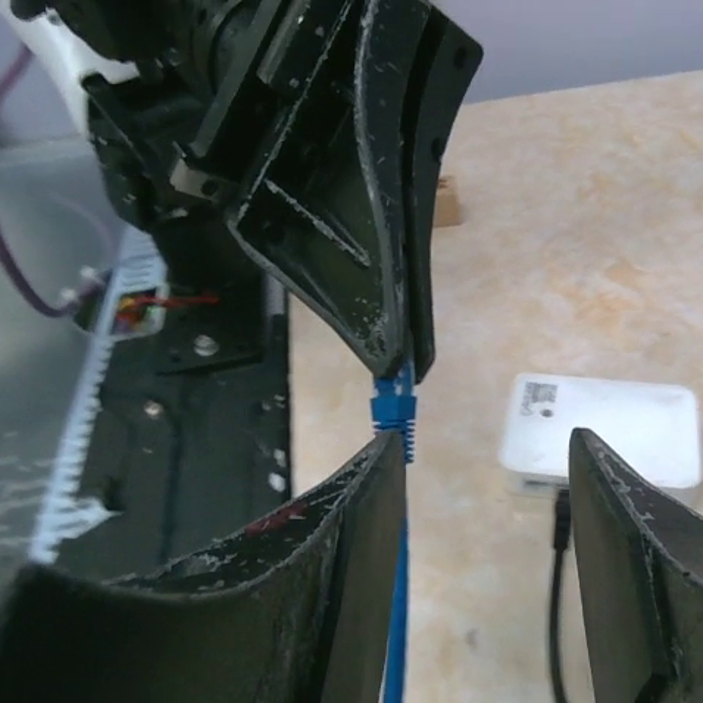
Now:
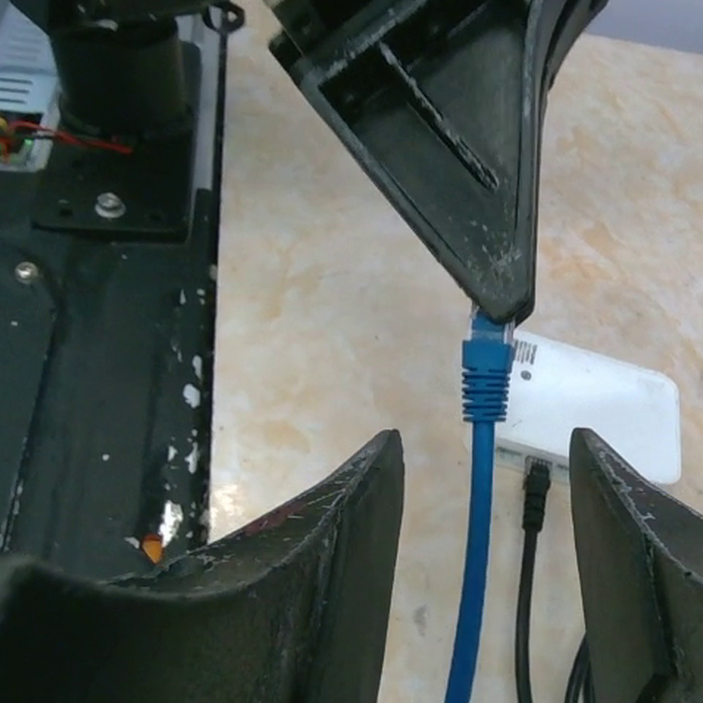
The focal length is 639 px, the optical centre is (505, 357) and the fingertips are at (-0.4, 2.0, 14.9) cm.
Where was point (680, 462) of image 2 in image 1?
[702, 465]
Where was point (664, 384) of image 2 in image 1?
[681, 395]
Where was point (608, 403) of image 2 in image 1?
[625, 423]
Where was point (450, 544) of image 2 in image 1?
[494, 573]
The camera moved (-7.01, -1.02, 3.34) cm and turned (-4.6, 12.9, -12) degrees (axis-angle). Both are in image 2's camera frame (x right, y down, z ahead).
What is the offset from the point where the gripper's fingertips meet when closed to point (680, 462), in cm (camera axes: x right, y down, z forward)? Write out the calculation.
Same point in image 1: (702, 465)
Lens distortion: small
Without the rotation = (702, 465) rotated by (4.6, -12.9, 12) degrees = (532, 432)
Shift in x = 532 − 680 = -148 px
Pixels from centre = 532 − 505 = 27 px
Depth = (focal length × move right − pixels from centre × move ahead) ÷ shift = (639 × (-7.01) − 27 × 3.34) ÷ (-148) = (-4479.39 − 90.18) ÷ (-148) = -4569.57 ÷ (-148) = 30.9 cm
Right of the camera = (x − centre x) × depth ÷ focal length = (680 − 505) × 30.9 ÷ 639 = 8.5 cm
Down from the camera = (y − centre y) × depth ÷ focal length = (462 − 357) × 30.9 ÷ 639 = 5.1 cm
Offset = (right, down, depth) − fingertips = (8.5, 5.1, 30.9) − (-0.4, 2.0, 14.9) = (8.9, 3.1, 16.0) cm
Between the fingers? no
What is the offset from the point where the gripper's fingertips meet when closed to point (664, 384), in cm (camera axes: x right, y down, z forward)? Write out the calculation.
Same point in image 1: (681, 395)
Lens distortion: small
Without the rotation = (681, 395) rotated by (4.6, -12.9, 12) degrees = (528, 363)
Shift in x = 528 − 664 = -136 px
Pixels from centre = 528 − 505 = 23 px
Depth = (focal length × move right − pixels from centre × move ahead) ÷ shift = (639 × (-7.01) − 23 × 3.34) ÷ (-136) = (-4479.39 − 76.82) ÷ (-136) = -4556.21 ÷ (-136) = 33.5 cm
Right of the camera = (x − centre x) × depth ÷ focal length = (664 − 505) × 33.5 ÷ 639 = 8.3 cm
Down from the camera = (y − centre y) × depth ÷ focal length = (384 − 357) × 33.5 ÷ 639 = 1.4 cm
Offset = (right, down, depth) − fingertips = (8.3, 1.4, 33.5) − (-0.4, 2.0, 14.9) = (8.7, -0.6, 18.6) cm
Between the fingers? no
